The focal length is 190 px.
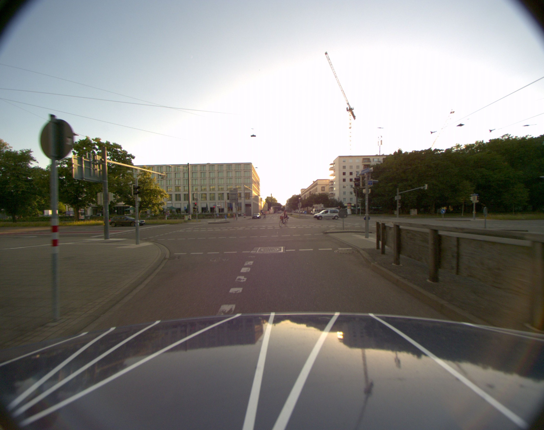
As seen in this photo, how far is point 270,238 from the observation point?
12.2m

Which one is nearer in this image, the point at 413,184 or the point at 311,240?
the point at 311,240

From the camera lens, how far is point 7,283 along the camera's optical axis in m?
4.58

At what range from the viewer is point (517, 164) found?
46879mm

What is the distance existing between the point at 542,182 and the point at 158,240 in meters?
21.9

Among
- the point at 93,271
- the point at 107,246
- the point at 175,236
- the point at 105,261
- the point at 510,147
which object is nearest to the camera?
the point at 93,271

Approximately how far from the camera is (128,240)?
13794 mm

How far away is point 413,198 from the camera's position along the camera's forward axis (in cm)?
4246

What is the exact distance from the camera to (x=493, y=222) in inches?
887

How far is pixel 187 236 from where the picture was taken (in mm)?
14707

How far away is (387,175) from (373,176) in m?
8.09

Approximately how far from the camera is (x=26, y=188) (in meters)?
38.1

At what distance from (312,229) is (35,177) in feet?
194

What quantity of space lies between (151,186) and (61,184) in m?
15.3

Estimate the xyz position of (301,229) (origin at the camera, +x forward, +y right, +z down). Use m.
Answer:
(16.06, 2.39, 1.05)

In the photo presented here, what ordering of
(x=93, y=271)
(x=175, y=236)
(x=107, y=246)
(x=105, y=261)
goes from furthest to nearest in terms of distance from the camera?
(x=175, y=236)
(x=107, y=246)
(x=105, y=261)
(x=93, y=271)

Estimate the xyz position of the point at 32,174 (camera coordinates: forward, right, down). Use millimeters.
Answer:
(39870, -50255, -8804)

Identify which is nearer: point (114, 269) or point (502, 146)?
point (114, 269)

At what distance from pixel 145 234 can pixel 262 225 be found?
11.7 metres

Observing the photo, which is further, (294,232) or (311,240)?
(294,232)

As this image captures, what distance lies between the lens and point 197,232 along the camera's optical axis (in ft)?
56.7

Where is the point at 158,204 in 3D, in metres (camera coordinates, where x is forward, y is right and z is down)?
(38.93, -23.36, -2.63)

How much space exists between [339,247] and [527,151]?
68548 millimetres
